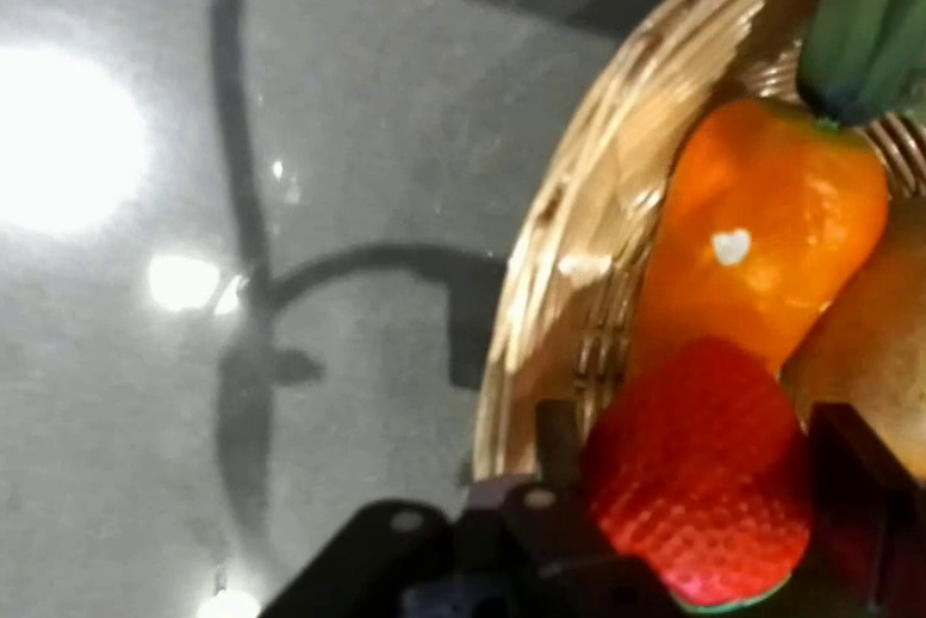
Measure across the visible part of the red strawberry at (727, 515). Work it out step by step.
Real span ≈ 4.4 cm
Endpoints: (638, 378), (776, 591)
Span in the image = sqrt((776 - 638)^2 + (591 - 378)^2) = 254 px
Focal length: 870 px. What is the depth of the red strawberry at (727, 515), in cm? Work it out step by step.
Distance = focal length * real span / span in the image = 870 * 4.4 / 254 = 15.1 cm
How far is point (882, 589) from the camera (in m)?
0.138
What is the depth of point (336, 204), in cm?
19.6
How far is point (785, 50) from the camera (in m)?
0.180
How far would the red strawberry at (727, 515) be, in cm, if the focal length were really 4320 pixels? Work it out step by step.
Distance = focal length * real span / span in the image = 4320 * 4.4 / 254 = 74.8 cm
